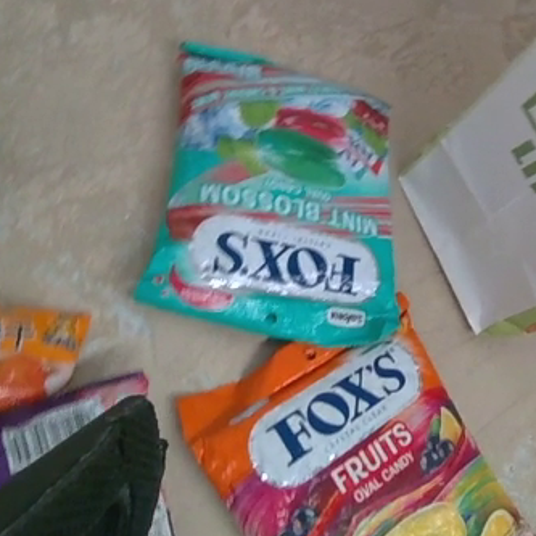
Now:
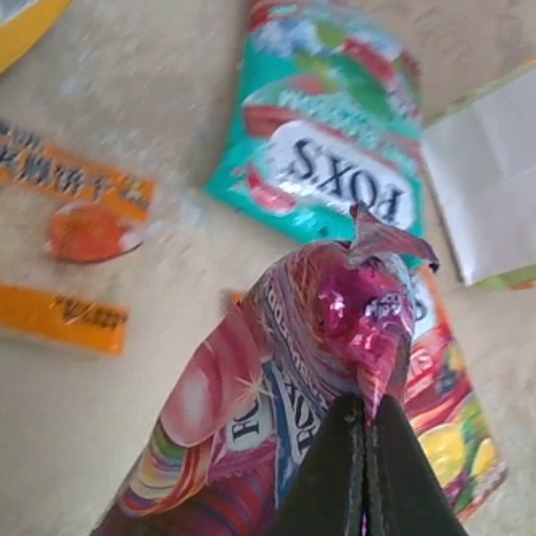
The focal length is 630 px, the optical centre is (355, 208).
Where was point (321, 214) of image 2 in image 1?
[264, 301]
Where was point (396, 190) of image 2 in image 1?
[350, 258]
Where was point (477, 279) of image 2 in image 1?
[484, 326]
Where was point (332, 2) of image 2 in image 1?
[265, 75]
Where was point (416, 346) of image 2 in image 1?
[390, 423]
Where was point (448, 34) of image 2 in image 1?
[437, 59]
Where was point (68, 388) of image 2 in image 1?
hidden
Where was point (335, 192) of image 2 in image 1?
[272, 277]
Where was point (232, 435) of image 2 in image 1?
out of view
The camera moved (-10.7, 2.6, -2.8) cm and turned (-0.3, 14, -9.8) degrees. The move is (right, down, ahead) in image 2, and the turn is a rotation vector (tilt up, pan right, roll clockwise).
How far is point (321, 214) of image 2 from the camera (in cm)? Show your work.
Same point in image 1: (264, 301)
Lens distortion: small
With the camera's turn undone = (264, 301) rotated by (0.3, -14, 9.8) degrees = (83, 272)
Shift in x = 83 - 321 = -238 px
Pixels from centre = 83 - 355 = -272 px
Depth = (focal length * move right - pixels from centre * move ahead) / shift = (630 * (-10.7) - (-272) * (-2.8)) / (-238) = (-6741 - 761.6) / (-238) = -7502.6 / (-238) = 31.5 cm
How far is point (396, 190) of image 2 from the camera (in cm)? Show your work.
Same point in image 1: (350, 258)
Lens distortion: small
With the camera's turn undone = (350, 258) rotated by (0.3, -14, 9.8) degrees = (185, 241)
Shift in x = 185 - 396 = -211 px
Pixels from centre = 185 - 355 = -170 px
Depth = (focal length * move right - pixels from centre * move ahead) / shift = (630 * (-10.7) - (-170) * (-2.8)) / (-211) = (-6741 - 476) / (-211) = -7217 / (-211) = 34.2 cm
